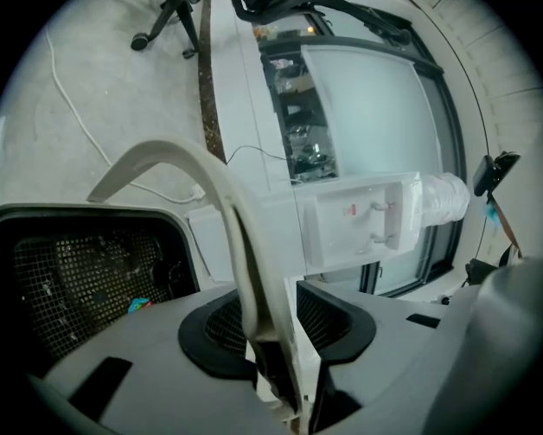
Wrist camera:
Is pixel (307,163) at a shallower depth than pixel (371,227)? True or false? False
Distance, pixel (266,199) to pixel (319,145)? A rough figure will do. Approximately 770 millimeters.
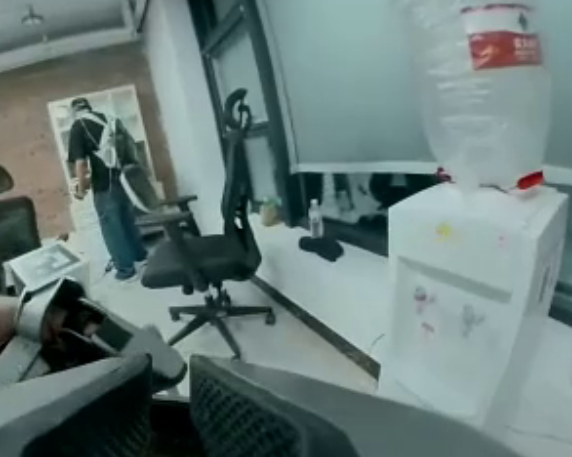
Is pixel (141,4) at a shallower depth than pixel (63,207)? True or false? True
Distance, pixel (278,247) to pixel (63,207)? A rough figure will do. Approximately 2603 millimeters.
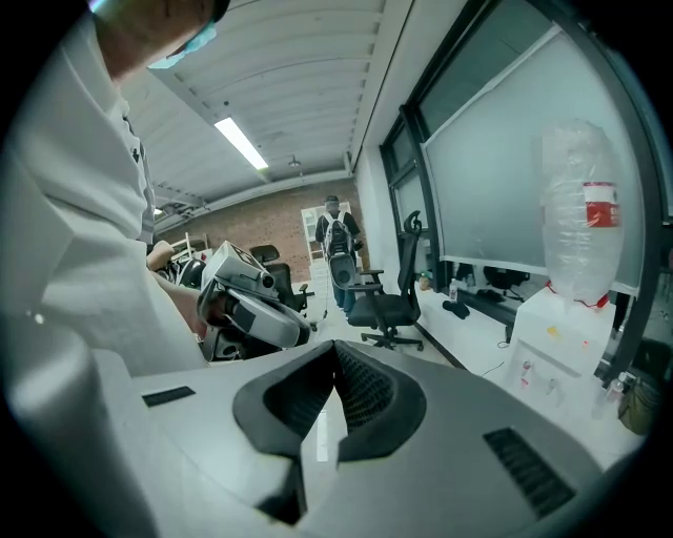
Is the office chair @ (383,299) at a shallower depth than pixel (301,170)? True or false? True
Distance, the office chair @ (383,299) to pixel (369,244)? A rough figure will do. Approximately 1927 millimeters.
